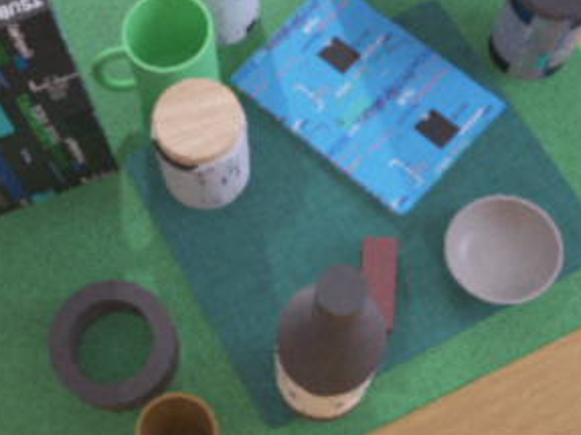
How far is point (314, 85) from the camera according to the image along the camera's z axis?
896 mm

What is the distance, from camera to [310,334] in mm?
588

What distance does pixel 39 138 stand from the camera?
0.760 m

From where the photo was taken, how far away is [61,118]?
0.746 m

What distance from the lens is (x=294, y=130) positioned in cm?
88.6

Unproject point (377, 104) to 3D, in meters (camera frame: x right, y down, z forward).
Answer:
(0.080, -0.106, 0.890)

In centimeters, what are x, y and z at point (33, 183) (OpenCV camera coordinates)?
(-23.8, -3.3, 82.8)

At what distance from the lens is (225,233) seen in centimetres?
85.5

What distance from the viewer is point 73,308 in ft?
2.564

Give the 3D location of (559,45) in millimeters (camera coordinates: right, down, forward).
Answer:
(232, -148, 851)

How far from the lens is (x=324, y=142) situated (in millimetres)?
876

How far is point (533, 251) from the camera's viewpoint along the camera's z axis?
845 millimetres
